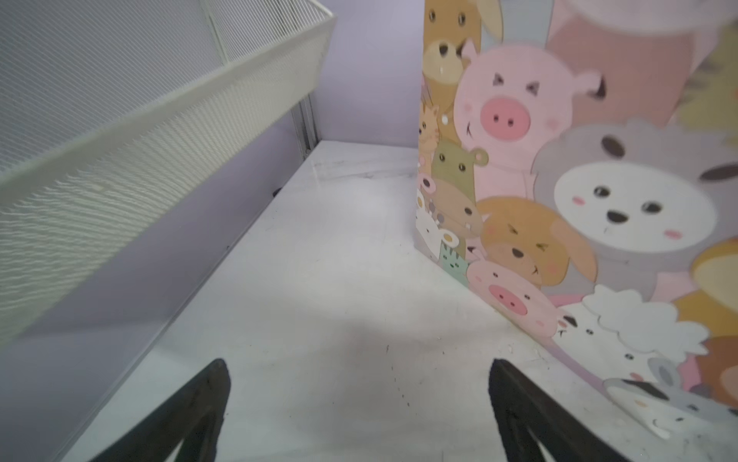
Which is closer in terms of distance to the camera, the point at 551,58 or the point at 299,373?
the point at 551,58

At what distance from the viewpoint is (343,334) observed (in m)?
0.23

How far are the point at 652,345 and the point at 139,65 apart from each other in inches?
15.10

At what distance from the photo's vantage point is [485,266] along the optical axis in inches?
7.77

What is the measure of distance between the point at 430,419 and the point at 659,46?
207 mm

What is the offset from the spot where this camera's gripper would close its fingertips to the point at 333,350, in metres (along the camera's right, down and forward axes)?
(-0.023, 0.045, 0.122)

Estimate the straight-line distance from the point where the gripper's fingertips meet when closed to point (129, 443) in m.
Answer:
0.06

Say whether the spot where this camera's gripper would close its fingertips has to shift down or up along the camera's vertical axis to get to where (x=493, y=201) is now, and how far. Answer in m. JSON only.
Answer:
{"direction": "up", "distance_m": 0.066}

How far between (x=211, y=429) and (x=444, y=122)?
0.17 metres

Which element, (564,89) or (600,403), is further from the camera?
(600,403)

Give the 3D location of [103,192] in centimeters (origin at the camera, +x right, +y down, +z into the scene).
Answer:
(-10.1, -1.3, 10.2)

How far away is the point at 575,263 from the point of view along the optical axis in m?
0.14

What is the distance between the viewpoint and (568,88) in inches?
4.10

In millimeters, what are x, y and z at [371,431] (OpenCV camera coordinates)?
(6, 130, 177)

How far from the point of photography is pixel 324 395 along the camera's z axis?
19.4 centimetres

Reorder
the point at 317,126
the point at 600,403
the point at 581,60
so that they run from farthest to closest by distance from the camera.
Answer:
the point at 317,126
the point at 600,403
the point at 581,60

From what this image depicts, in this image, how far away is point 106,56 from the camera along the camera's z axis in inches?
7.39

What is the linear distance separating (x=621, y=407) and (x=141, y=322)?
15.58 inches

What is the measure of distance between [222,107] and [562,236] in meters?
0.19

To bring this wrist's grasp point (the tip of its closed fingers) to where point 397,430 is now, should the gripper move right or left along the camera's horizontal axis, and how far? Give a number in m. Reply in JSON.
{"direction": "right", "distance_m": 0.025}

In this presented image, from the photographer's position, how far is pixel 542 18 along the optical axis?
0.10m

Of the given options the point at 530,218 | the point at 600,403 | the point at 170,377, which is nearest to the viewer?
the point at 530,218

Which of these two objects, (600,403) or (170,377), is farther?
(170,377)

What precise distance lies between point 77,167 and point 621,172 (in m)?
0.20

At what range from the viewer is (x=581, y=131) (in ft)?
0.35

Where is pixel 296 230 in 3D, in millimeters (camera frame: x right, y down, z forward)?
(-81, 3, 320)

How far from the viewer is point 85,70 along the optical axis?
178 mm
